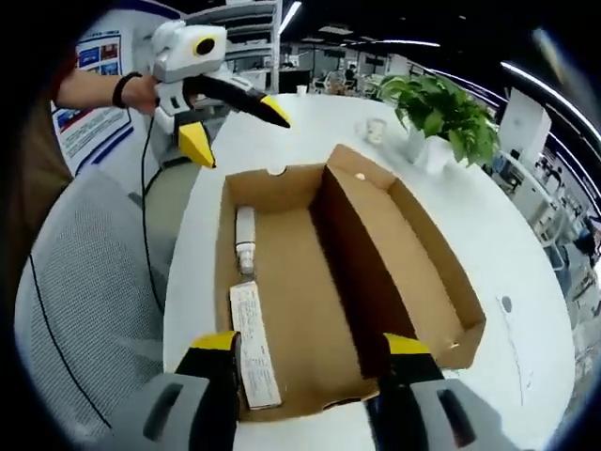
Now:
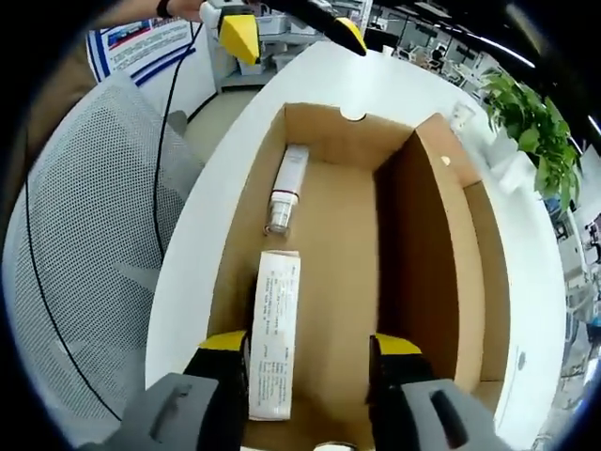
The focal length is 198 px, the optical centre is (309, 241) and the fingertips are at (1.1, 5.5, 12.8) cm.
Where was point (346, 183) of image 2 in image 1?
[288, 223]
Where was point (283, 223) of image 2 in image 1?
[250, 265]
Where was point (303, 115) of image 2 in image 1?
[242, 182]
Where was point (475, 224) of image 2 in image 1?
[406, 215]
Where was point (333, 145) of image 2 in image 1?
[270, 198]
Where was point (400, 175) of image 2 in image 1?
[326, 203]
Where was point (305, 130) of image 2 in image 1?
[246, 192]
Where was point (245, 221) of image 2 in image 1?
[224, 271]
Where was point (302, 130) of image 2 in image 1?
[244, 193]
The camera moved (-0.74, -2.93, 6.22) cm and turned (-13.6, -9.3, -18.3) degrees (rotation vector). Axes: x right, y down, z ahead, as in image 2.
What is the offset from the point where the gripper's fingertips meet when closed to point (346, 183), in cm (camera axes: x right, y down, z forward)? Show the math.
In image 1: (288, 223)
Lens distortion: too large to triangulate
Estimated depth ≈ 24.0 cm
Right of the camera ≈ 4.8 cm
Down from the camera ≈ -7.4 cm
From the fingertips = (right, down, depth) - fingertips = (4.8, -7.4, 24.0) - (1.1, 5.5, 12.8) = (3.7, -12.9, 11.2) cm
If I closed now, would that point be between the fingertips? no
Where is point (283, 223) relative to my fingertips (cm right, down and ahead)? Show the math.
In image 1: (250, 265)
Lens distortion: small
With the camera's turn undone = (250, 265) rotated by (13.6, 9.3, 18.3) degrees = (286, 204)
Shift in y = 204 - 223 = -19 px
Pixels from centre = 204 - 241 = -37 px
Depth = (focal length * move down - pixels from centre * move ahead) / shift = (198 * (-2.93) - (-37) * 6.22) / (-19) = (-580.14 - (-230.14)) / (-19) = -350 / (-19) = 18.4 cm
Right of the camera ≈ -2.5 cm
Down from the camera ≈ -1.8 cm
From the fingertips = (right, down, depth) - fingertips = (-2.5, -1.8, 18.4) - (1.1, 5.5, 12.8) = (-3.6, -7.3, 5.6) cm
If I closed now, would that point be between the fingertips? no
